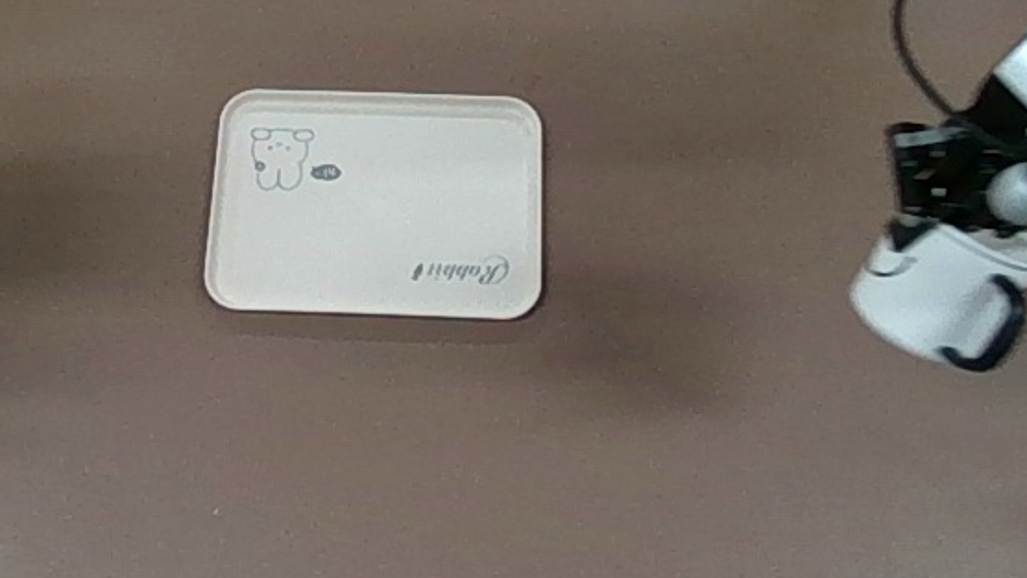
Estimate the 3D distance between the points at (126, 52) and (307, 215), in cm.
25.3
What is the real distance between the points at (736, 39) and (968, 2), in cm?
23.7
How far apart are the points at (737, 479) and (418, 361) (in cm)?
29.2
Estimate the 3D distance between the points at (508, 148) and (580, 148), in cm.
6.8
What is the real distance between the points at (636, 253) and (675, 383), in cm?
12.4
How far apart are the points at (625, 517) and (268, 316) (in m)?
0.358
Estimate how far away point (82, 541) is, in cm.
103.9
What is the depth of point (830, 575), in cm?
101.3
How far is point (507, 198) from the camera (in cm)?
113.1
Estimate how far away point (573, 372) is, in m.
1.078
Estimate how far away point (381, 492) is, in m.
1.047
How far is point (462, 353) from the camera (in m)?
1.084
